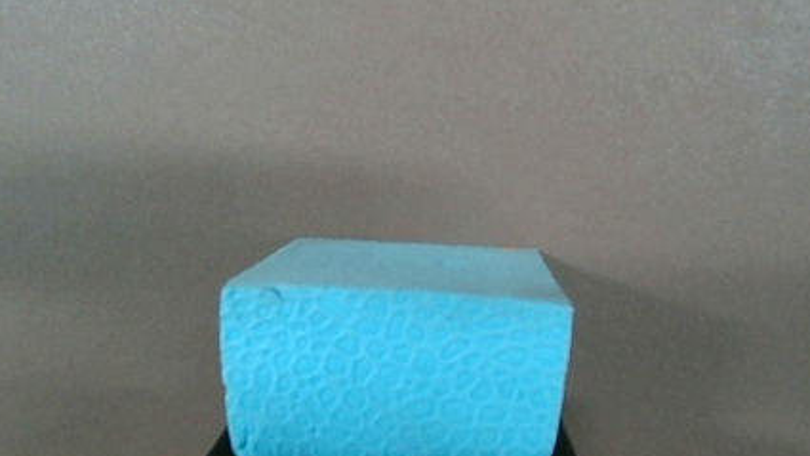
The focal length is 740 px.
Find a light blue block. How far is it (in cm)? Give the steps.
Pixel: (393, 373)
Endpoints: (231, 431), (555, 431)
Size in the image = 555 - 231 = 324 px
Physical size ~ 5.3 cm
Distance from the camera = focal length * physical size / size in the image = 740 * 5.3 / 324 = 12.1 cm
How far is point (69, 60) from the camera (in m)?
0.180
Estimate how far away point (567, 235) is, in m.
0.175
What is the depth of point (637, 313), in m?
0.175
